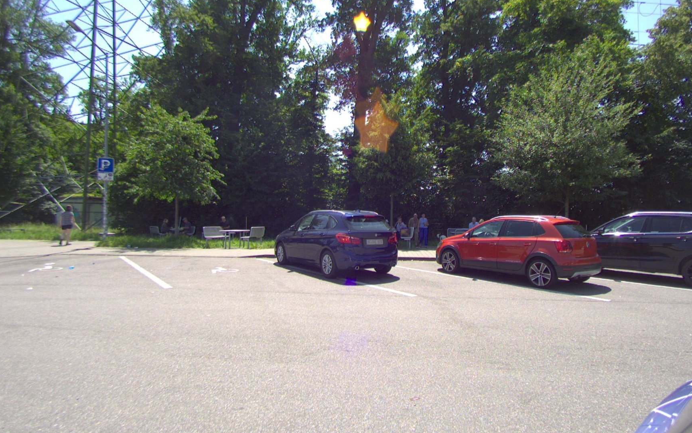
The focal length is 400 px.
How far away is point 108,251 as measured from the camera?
14586mm

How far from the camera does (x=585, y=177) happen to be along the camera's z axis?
1570 cm

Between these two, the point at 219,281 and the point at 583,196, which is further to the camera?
the point at 583,196

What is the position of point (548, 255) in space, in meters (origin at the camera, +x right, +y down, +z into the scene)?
(4.14, 0.76, 8.12)

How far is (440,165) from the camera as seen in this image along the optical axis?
31134 millimetres

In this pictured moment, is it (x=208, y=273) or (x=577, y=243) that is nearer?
(x=577, y=243)

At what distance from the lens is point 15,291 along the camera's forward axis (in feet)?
24.4

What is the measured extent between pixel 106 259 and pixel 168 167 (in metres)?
6.60

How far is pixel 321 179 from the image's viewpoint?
1170 inches

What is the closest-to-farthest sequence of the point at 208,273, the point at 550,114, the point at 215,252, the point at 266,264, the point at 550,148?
1. the point at 208,273
2. the point at 266,264
3. the point at 215,252
4. the point at 550,148
5. the point at 550,114

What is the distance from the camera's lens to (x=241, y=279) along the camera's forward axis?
29.4 feet

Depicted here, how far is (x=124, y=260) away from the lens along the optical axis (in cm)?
1236

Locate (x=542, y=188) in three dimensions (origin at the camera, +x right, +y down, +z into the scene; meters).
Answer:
(9.26, -1.26, 18.76)

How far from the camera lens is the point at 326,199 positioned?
2945 cm

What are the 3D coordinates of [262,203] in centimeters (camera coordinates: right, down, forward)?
(-563, -86, 2696)

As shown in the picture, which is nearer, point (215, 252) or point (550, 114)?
point (215, 252)

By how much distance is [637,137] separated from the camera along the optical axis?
20.0m

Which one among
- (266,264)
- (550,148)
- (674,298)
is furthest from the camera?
(550,148)

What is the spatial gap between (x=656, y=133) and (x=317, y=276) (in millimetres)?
20322

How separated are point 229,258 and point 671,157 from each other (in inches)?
859

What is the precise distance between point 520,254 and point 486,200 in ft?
53.3

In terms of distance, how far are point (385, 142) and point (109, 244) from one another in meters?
12.7

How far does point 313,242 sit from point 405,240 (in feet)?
32.6
